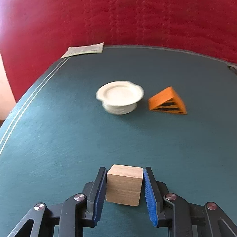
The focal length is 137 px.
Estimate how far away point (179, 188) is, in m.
0.126
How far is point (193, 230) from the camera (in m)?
0.092
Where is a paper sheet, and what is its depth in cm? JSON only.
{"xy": [83, 50], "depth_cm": 40.5}
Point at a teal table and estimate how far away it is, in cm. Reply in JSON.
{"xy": [59, 146], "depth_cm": 16.0}
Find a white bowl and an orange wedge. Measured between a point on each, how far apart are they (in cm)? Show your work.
White bowl: at (120, 100), depth ≈ 18.6 cm
Orange wedge: at (168, 102), depth ≈ 18.5 cm
Difference in the image plane ≈ 6.9 cm
Depth difference = 18.6 - 18.5 = 0.1 cm
Total distance = √(difference in the image plane² + depth difference²) = √(6.9² + 0.1²) = 6.9 cm
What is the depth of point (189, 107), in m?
0.209
